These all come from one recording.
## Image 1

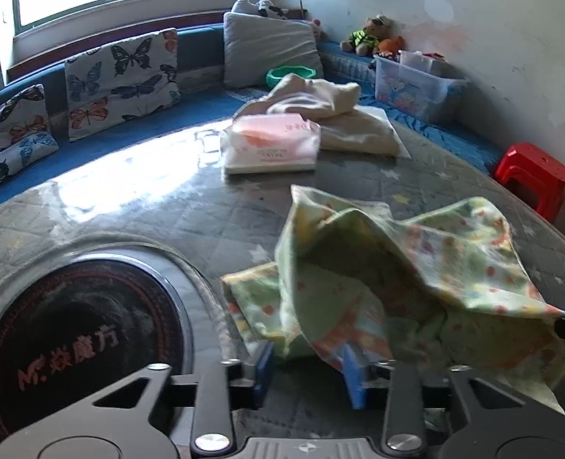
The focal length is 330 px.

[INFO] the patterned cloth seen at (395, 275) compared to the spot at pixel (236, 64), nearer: the patterned cloth seen at (395, 275)
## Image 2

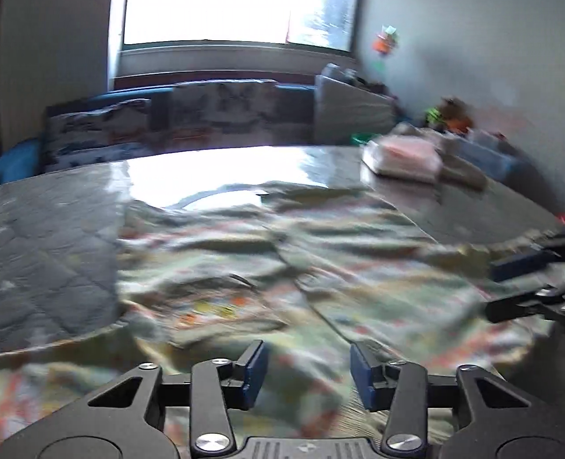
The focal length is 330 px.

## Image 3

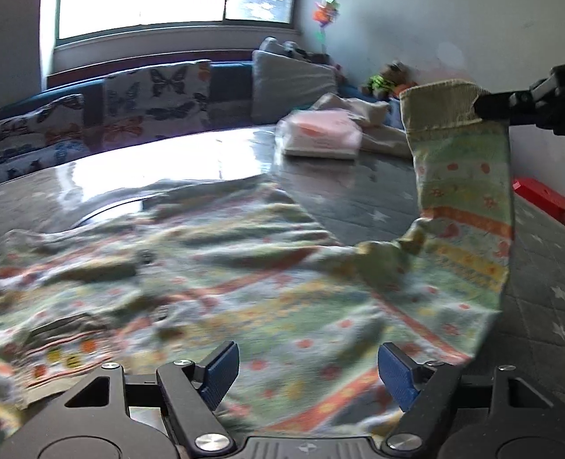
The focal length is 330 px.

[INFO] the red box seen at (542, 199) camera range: 106.4 centimetres
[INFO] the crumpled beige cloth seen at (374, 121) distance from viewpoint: 62.9 centimetres
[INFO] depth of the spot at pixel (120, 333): 20.6 centimetres
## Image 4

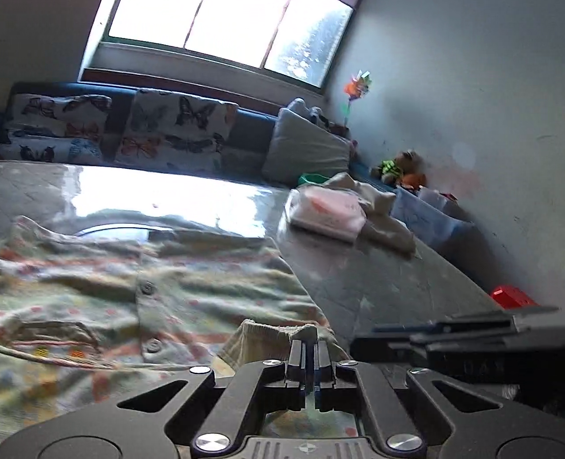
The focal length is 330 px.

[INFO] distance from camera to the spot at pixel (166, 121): 170.2 centimetres
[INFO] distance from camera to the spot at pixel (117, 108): 160.6 centimetres
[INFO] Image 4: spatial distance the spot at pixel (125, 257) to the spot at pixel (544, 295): 177.3 centimetres
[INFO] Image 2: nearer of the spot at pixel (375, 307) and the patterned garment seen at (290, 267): the spot at pixel (375, 307)
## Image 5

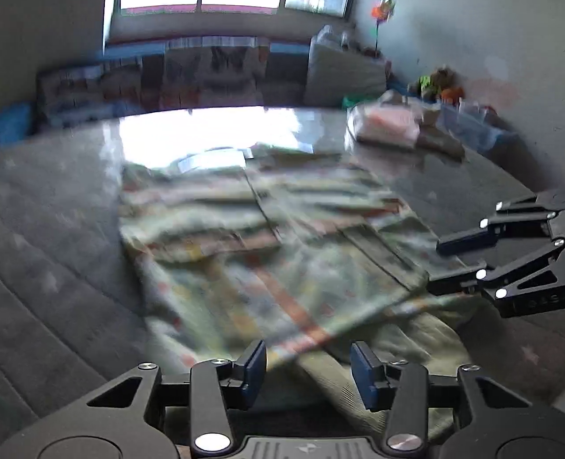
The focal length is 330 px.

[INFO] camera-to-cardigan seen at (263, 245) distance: 28.2 centimetres
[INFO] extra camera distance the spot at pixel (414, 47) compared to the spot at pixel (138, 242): 183.6 centimetres
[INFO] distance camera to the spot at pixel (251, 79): 184.4 centimetres
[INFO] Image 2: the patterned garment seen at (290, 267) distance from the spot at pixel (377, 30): 302.2 centimetres
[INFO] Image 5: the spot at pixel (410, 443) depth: 5.4 centimetres
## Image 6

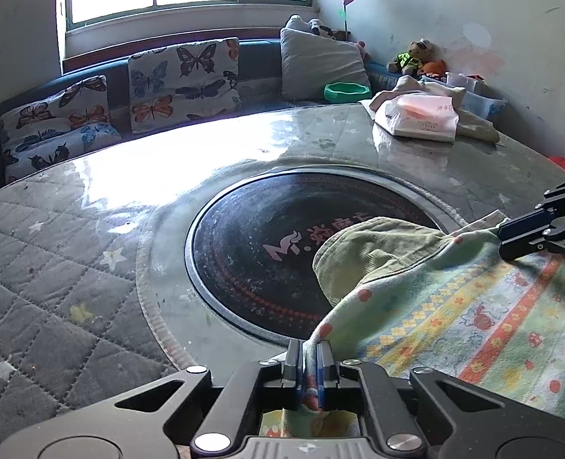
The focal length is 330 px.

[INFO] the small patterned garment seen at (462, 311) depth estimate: 18.1 centimetres
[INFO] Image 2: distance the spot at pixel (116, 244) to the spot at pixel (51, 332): 13.0 centimetres
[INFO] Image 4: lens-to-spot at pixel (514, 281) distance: 141.8 centimetres
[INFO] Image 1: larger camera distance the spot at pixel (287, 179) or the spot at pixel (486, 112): the spot at pixel (486, 112)
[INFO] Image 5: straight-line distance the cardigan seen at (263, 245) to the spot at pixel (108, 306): 14.0 centimetres
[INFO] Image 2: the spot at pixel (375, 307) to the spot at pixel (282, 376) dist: 10.9 centimetres
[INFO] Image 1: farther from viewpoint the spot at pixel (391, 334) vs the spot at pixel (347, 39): the spot at pixel (347, 39)
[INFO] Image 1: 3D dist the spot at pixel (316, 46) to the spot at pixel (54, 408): 217.3 centimetres
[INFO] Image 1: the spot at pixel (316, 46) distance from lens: 187.5 centimetres
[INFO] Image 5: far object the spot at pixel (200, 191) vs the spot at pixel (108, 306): the spot at pixel (200, 191)
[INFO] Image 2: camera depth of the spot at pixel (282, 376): 17.1 centimetres
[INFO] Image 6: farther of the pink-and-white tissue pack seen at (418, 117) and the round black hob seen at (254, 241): the pink-and-white tissue pack
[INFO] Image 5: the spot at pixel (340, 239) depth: 30.3 centimetres
